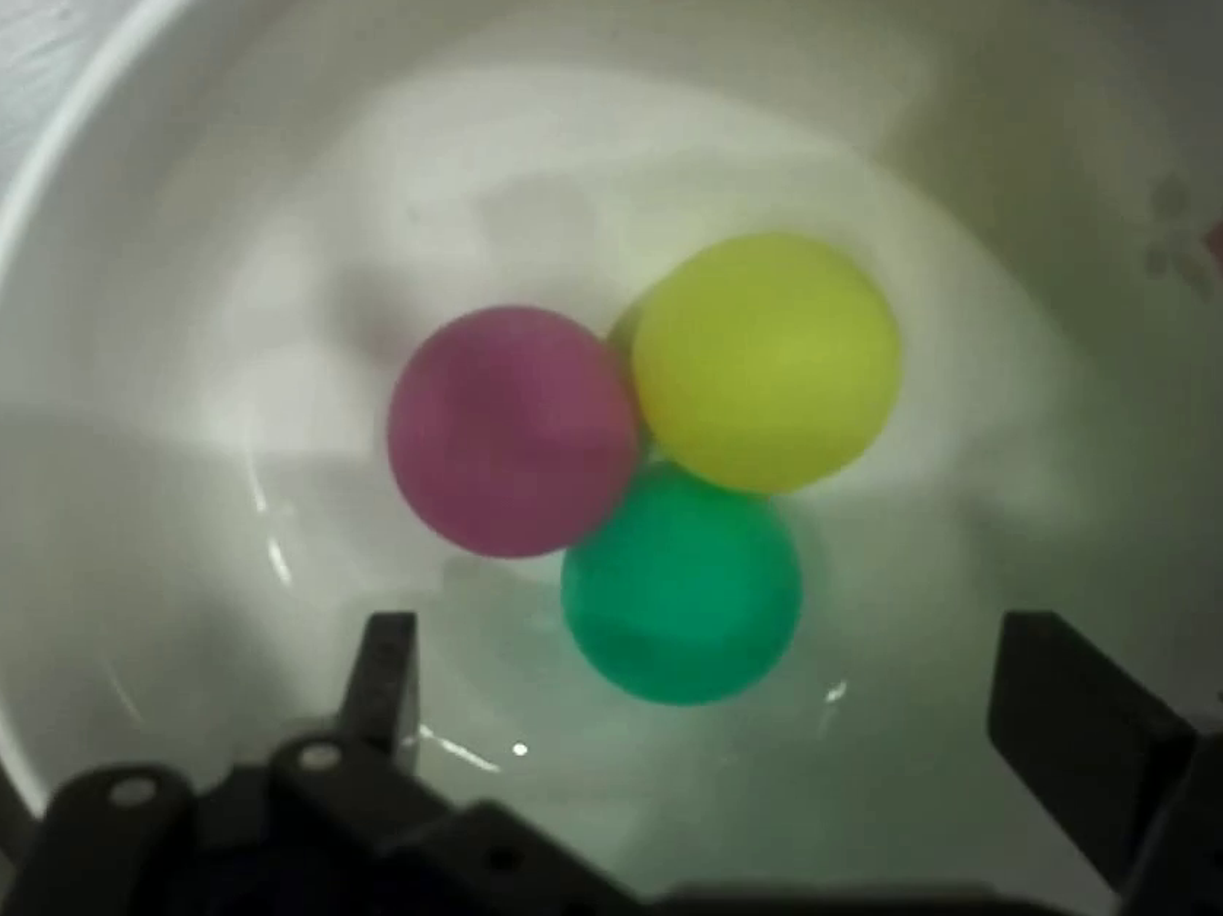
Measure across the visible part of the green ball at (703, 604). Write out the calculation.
True span ~ 3.7 cm
Endpoints: (607, 519), (773, 667)
Span in the image = sqrt((773 - 607)**2 + (667 - 519)**2) = 222 px
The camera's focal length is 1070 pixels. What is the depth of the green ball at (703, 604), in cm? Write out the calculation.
Depth = focal length * true span / span in the image = 1070 * 3.7 / 222 = 17.8 cm
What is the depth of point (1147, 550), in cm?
16.2
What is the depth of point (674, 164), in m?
0.171
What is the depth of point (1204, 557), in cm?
15.3
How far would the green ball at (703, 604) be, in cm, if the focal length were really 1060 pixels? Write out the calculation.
Depth = focal length * true span / span in the image = 1060 * 3.7 / 222 = 17.7 cm
